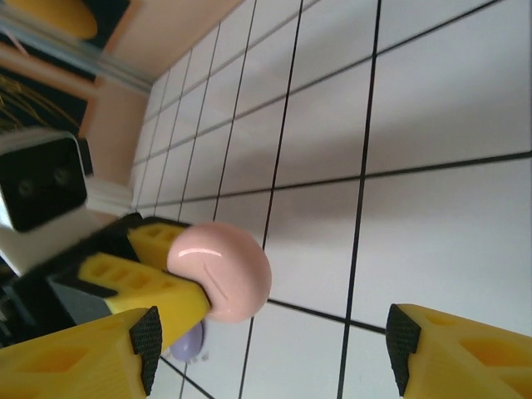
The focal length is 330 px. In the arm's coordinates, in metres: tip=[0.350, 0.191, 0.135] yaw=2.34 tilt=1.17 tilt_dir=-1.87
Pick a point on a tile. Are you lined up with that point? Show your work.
Tile: pixel (451, 99)
Spot straight below the gripper: (457, 341)
Offset right in the image ≈ 0.035 m
Offset up in the image ≈ 0.134 m
Image right, in the arm's axes = (cos(yaw), sin(yaw)) = (cos(2.34), sin(2.34)) = (-0.696, 0.718)
Image up, in the arm's axes = (-sin(yaw), cos(yaw)) = (-0.718, -0.696)
Move = offset right × image right + offset up × image up = 0.035 × (-0.696, 0.718) + 0.134 × (-0.718, -0.696) = (-0.121, -0.068) m
Target = tip + move = (0.350, 0.191) + (-0.121, -0.068) = (0.229, 0.123) m
Distance to move = √((-0.121)² + (-0.068)²) = 0.139 m
Lined up (within 0.02 m)? 0.139 ≥ 0.02, so no
